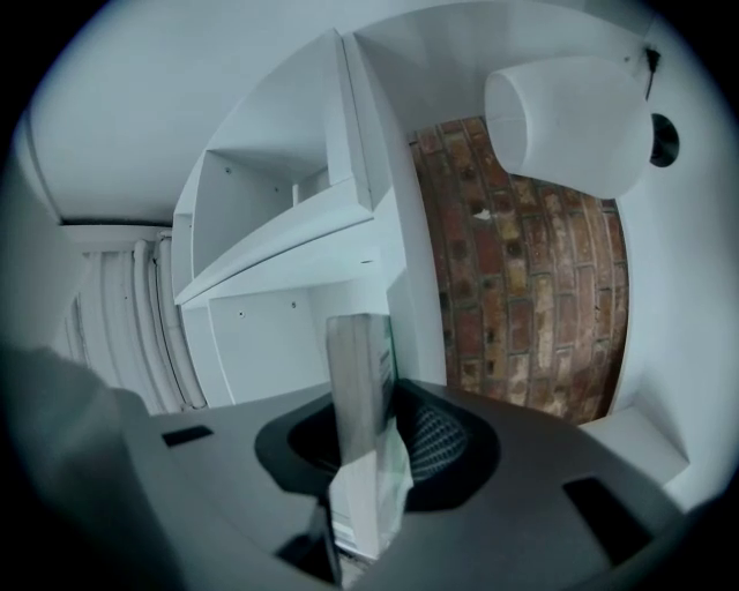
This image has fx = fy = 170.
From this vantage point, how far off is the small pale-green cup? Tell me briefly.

This photo doesn't show any small pale-green cup.

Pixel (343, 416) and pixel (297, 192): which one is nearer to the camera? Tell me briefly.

Pixel (343, 416), it seems.

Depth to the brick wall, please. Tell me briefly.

It's about 12.3 inches away.

